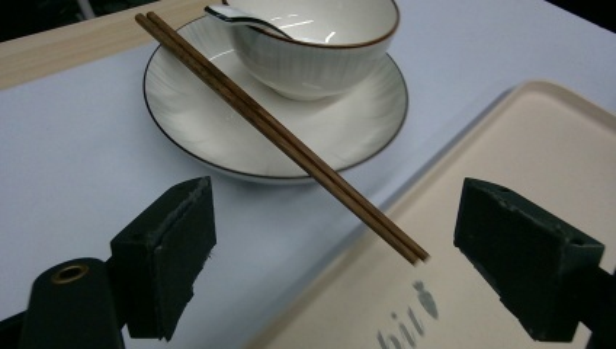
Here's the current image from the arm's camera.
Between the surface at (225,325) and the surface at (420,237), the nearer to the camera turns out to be the surface at (225,325).
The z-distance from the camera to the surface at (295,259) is 182 millimetres.
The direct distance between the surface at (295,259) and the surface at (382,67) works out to 169 millimetres.
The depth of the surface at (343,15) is 243 millimetres.
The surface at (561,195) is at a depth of 230 millimetres.
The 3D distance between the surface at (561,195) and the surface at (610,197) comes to 40 millimetres.
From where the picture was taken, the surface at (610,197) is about 234 millimetres away.
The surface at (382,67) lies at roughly 255 millimetres from the camera.
